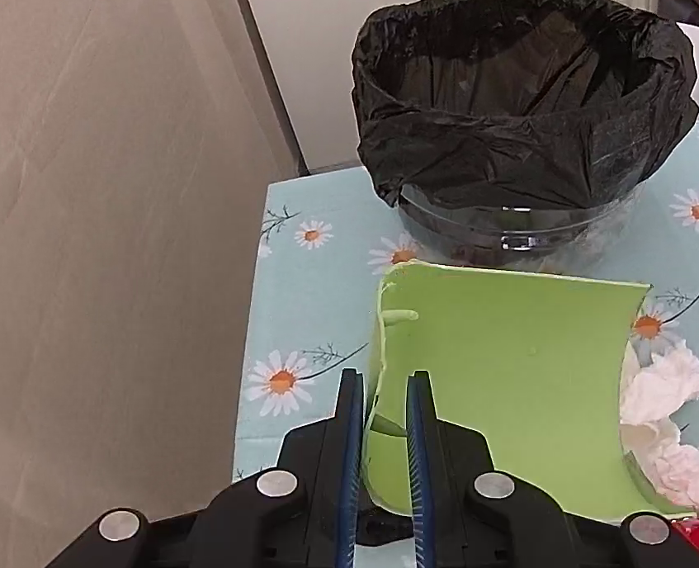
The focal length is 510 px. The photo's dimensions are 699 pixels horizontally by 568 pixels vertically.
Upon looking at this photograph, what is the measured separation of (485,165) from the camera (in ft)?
0.942

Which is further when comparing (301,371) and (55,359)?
(55,359)

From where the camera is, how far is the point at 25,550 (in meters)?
0.347

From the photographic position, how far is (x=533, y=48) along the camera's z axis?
43.9cm

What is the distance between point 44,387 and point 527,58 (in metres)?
0.582

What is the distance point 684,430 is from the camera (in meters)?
0.303

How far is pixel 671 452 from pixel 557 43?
0.372 meters

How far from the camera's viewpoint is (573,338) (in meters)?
0.132

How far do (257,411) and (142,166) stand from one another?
1.465 feet

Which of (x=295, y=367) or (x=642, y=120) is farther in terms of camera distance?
(x=295, y=367)

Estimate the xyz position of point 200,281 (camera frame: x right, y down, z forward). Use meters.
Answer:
(-0.247, -0.002, 0.819)

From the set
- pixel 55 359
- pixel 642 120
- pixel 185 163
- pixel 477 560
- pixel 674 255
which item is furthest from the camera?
pixel 185 163

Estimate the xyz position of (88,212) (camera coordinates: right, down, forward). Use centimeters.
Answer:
(-31.3, -8.2, 54.9)

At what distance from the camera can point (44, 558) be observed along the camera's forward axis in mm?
365

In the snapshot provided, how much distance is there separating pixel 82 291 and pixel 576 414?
1.759 feet

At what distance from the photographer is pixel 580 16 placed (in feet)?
1.242

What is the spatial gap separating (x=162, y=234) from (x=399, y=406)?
2.220ft

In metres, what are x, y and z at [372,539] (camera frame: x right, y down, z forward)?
(0.013, 0.164, 0.297)

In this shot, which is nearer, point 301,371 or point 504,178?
point 504,178

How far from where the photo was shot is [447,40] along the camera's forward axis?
1.443 ft

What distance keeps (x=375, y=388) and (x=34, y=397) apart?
1.442ft

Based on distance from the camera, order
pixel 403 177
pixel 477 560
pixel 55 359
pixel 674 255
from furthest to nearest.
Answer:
pixel 55 359 > pixel 674 255 > pixel 403 177 > pixel 477 560

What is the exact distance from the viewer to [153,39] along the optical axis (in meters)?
0.723
